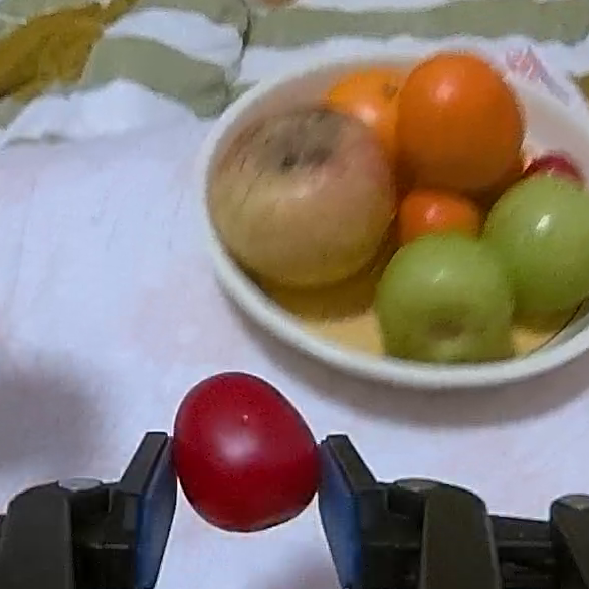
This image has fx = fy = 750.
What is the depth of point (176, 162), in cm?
38.3
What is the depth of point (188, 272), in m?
0.334
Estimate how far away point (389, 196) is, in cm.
28.3
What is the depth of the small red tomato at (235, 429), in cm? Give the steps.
True span ≈ 3.1 cm
Edges: (218, 375), (268, 527)
Apparent span = √((268 - 218)² + (527 - 375)²) = 160 px
Distance from the camera = focal length · true span / apparent span = 750 · 3.1 / 160 = 14.5 cm
